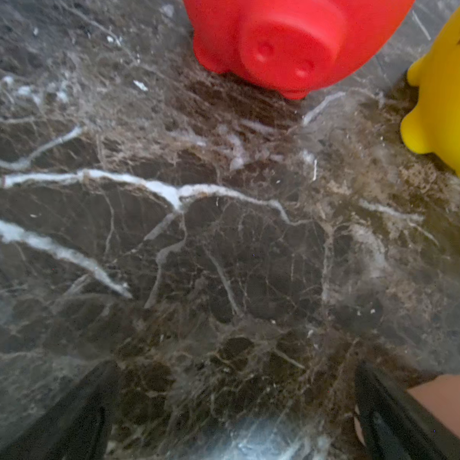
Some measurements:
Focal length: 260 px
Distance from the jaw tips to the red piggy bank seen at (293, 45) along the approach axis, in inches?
Roughly 1.8 inches
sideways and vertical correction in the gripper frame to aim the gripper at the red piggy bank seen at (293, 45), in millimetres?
Right by 20 millimetres, then up by 101 millimetres
